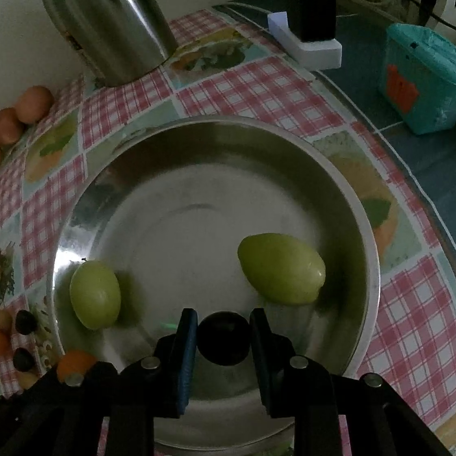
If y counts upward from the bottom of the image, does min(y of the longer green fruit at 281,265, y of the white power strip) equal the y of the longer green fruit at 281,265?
yes

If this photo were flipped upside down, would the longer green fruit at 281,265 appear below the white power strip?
no

